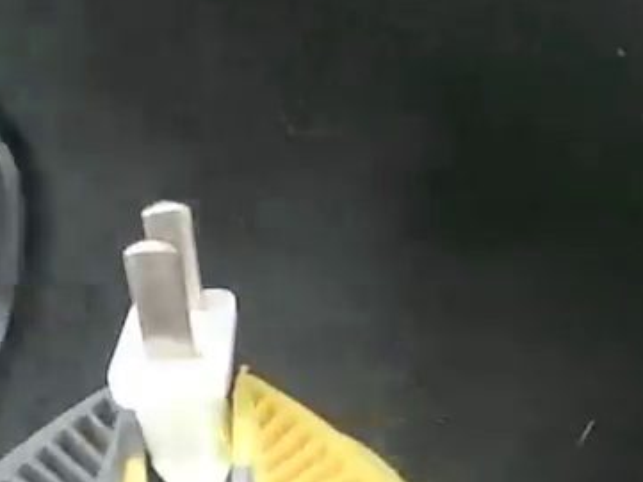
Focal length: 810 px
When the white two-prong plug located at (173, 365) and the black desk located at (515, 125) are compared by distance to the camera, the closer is the white two-prong plug.
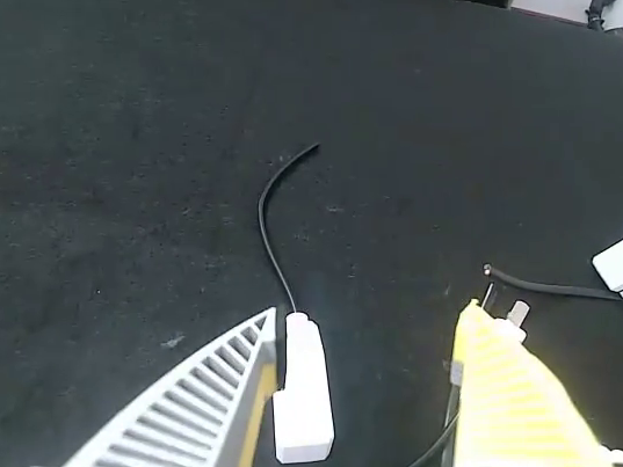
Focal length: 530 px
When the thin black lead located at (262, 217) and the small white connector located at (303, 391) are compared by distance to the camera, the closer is the small white connector.
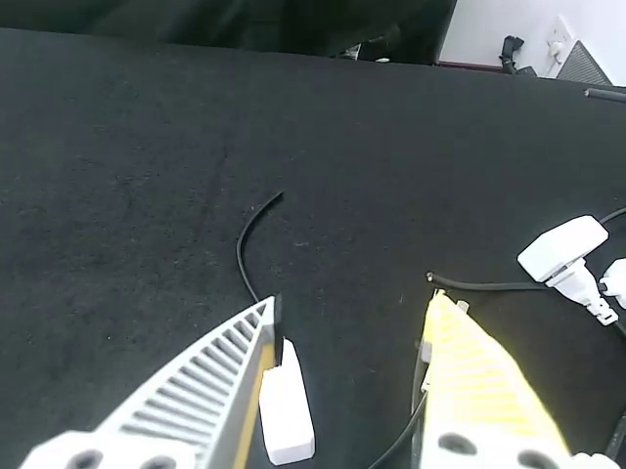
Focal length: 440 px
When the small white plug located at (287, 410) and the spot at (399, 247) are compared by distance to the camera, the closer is the small white plug located at (287, 410).
